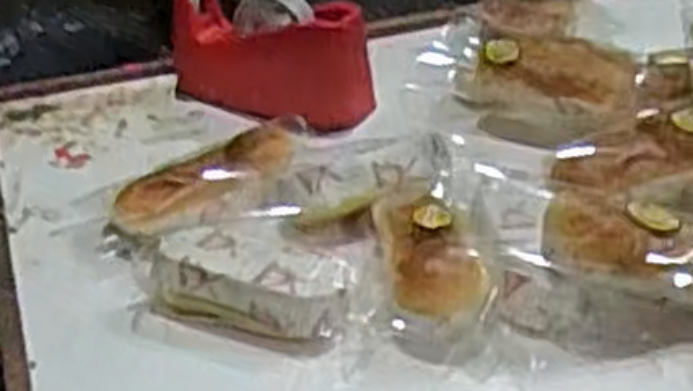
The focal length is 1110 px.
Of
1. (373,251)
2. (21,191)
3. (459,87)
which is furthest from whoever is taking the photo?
(459,87)

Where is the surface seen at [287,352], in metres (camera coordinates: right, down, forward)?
(-0.039, 0.104, 0.734)

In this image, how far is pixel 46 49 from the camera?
1319 mm

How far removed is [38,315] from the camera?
2.562ft

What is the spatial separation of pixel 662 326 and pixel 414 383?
169 millimetres

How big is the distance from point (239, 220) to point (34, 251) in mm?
162

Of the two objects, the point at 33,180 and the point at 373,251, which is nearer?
the point at 373,251

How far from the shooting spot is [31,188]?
94.4 cm

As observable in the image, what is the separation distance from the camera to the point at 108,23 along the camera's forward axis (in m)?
1.387

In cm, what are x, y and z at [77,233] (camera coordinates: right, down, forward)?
(-21.5, 3.1, 88.0)

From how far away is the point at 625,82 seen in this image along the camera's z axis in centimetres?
93.3

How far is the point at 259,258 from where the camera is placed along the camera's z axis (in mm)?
765

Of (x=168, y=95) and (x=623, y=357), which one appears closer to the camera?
(x=623, y=357)

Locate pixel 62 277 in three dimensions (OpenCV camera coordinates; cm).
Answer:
(-21.3, 6.2, 82.4)

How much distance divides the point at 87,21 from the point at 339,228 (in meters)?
0.648

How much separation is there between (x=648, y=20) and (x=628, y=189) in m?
0.309

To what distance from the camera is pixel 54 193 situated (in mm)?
932

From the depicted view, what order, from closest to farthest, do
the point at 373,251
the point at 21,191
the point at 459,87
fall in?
1. the point at 373,251
2. the point at 21,191
3. the point at 459,87

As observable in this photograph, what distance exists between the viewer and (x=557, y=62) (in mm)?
947

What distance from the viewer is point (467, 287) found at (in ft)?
2.423

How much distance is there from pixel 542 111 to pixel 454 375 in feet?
1.201

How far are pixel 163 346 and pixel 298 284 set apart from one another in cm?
10.1

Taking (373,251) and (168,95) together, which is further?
(168,95)
